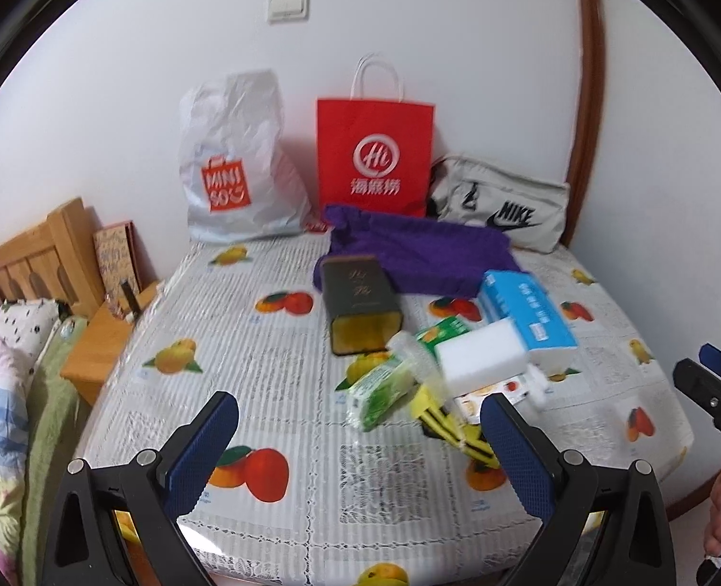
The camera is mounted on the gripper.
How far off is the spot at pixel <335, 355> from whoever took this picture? 335 millimetres
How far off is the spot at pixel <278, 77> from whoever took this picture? 502 millimetres
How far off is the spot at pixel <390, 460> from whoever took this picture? 234 millimetres
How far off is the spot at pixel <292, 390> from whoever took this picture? 291 millimetres
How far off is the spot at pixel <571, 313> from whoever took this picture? 421 millimetres
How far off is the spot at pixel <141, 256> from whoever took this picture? 699 millimetres
